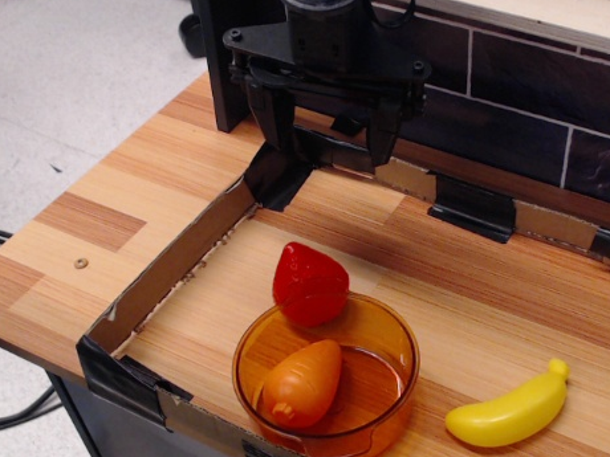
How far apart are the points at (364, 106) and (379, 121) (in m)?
0.015
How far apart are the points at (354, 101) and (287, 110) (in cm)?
5.5
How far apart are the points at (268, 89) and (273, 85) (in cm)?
0.8
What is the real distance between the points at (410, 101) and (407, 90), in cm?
0.7
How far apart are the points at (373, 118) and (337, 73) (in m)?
0.030
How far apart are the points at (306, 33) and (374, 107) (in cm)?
5.1
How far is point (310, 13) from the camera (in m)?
0.347
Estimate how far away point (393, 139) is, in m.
0.416
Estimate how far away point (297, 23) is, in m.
0.365
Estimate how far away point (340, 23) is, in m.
0.360
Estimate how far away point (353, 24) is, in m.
0.375
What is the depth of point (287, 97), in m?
0.442
